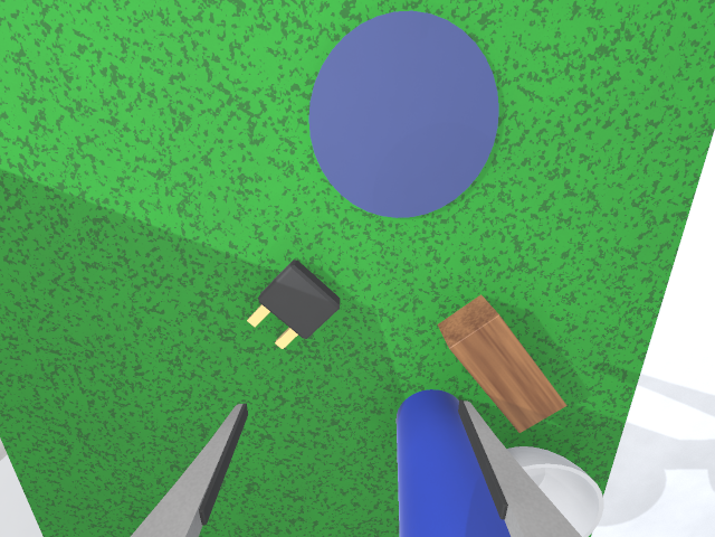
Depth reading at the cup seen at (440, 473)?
166 mm
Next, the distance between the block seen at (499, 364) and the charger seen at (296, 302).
121 mm
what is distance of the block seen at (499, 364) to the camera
193 mm
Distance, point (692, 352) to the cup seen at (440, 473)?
197 mm
